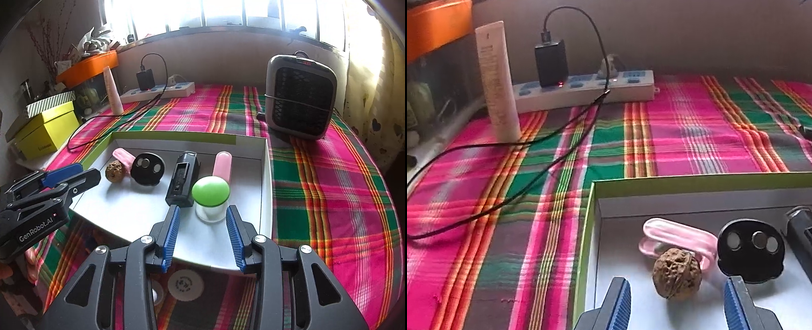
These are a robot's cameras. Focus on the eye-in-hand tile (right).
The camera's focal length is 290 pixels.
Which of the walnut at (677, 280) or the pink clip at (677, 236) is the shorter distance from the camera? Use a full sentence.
In the depth comparison of the walnut at (677, 280) and the pink clip at (677, 236), the closer one is the walnut.

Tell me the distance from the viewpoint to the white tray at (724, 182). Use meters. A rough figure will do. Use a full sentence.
In camera coordinates, the white tray at (724, 182) has a depth of 0.20 m.

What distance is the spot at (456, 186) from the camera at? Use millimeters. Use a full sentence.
The camera is separated from the spot at (456, 186) by 291 mm.

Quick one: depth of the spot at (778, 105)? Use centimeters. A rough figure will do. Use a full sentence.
The camera is separated from the spot at (778, 105) by 38 cm.

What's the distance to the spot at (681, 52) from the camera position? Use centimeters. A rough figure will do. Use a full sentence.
The spot at (681, 52) has a depth from the camera of 53 cm.

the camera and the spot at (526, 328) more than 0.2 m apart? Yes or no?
no

